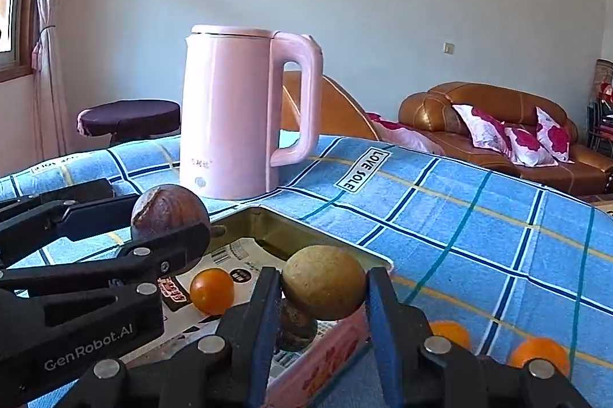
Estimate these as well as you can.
Query: In 'the orange at column 531, row 348 is ___ the camera than the yellow-green fruit at column 323, row 278', which phrase, closer to or farther from, would make the sentence wrong?
Result: closer to
Query: If a bug swapped left and right in a detector, which object would it wrongly call the left one, the yellow-green fruit at column 323, row 278 or the orange at column 531, row 348?
Result: the orange
Query: Moving the blue checked cloth at column 502, row 255 the greatest distance sideways to touch a side border, which border, left or right, would it touch?
Result: left
Query: If the orange at column 531, row 348 were pushed directly away from the yellow-green fruit at column 323, row 278, would it move to the right or left in the image?
Result: right
Query: If the yellow-green fruit at column 323, row 278 and the orange at column 531, row 348 were towed in a line straight toward the camera, would the orange at column 531, row 348 be in front?
Result: no
Query: Turn the image upside down: which of the orange at column 531, row 348 or the yellow-green fruit at column 323, row 278 would now appear lower?
Result: the yellow-green fruit
